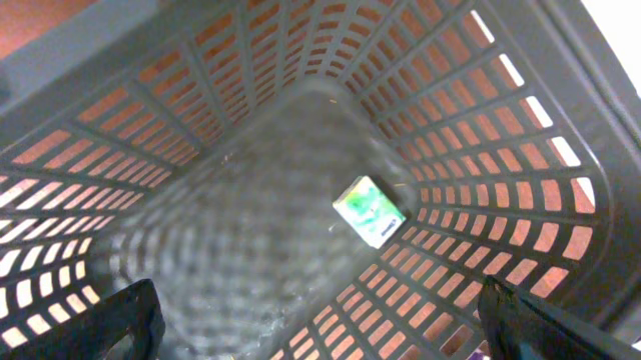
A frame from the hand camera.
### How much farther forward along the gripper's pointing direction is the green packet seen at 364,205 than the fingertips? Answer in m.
Approximately 0.257 m.

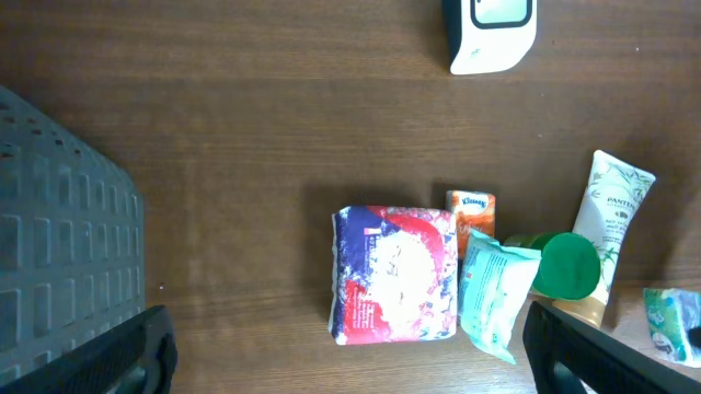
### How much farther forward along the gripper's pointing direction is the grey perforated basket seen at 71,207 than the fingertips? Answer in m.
Approximately 0.145 m.

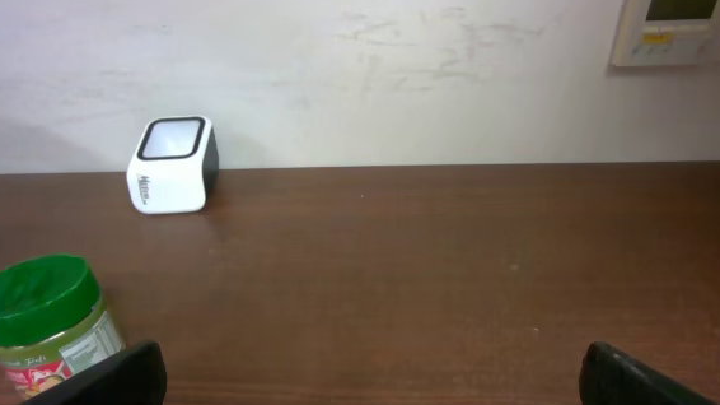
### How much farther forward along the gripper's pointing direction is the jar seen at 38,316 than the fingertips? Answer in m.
Approximately 0.121 m.

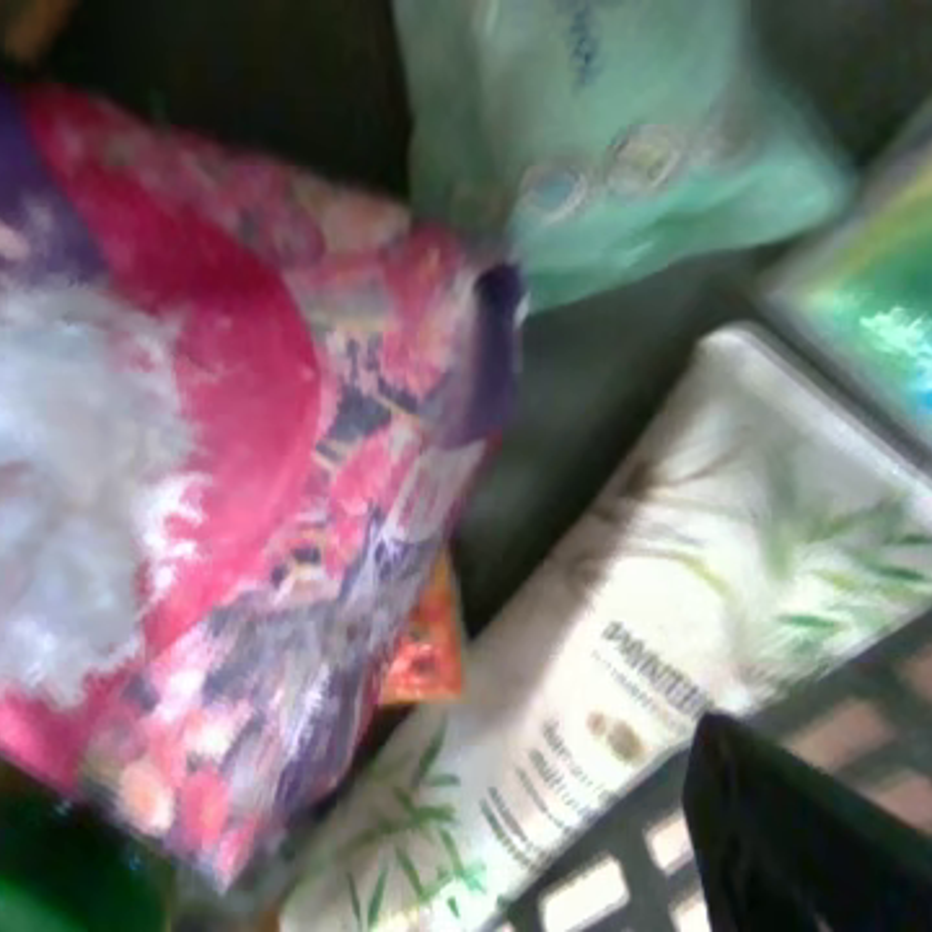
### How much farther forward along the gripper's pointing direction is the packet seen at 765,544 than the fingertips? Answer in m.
Approximately 0.081 m.

